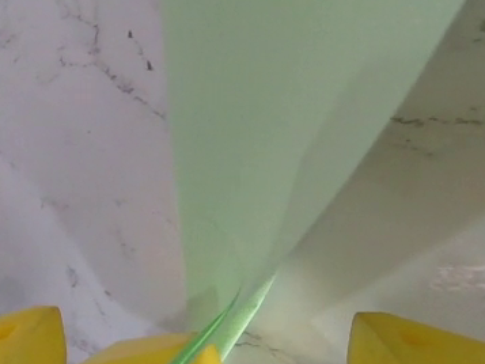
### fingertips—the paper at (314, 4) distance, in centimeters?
6.6

